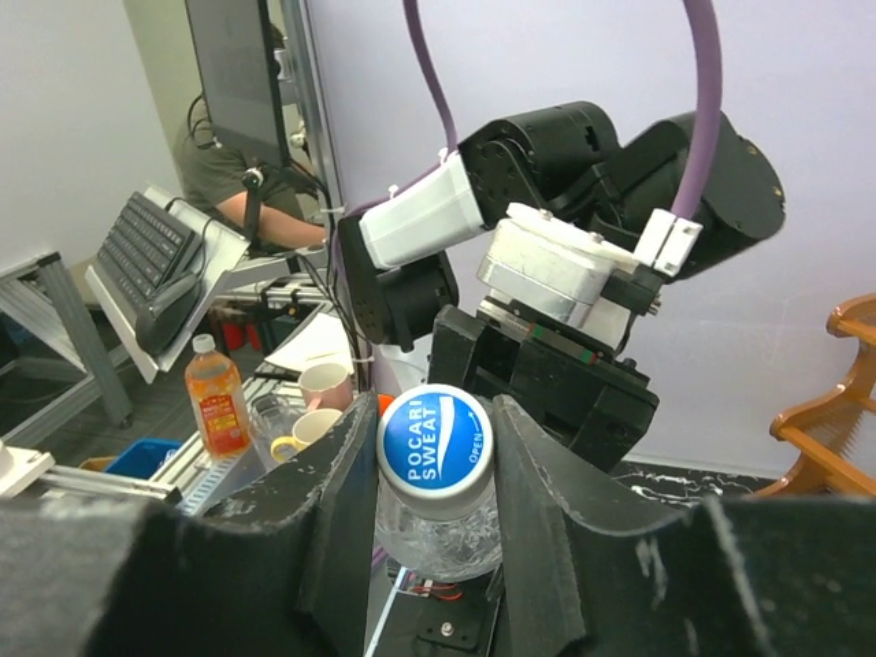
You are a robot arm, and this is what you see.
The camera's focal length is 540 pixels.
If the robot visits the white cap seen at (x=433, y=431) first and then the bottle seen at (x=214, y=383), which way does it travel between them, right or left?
left
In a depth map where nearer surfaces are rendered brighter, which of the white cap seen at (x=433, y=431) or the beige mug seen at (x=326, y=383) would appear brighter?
the white cap
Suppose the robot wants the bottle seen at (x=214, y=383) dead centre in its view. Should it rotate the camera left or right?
left
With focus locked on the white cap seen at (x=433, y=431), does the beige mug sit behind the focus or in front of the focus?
behind the focus
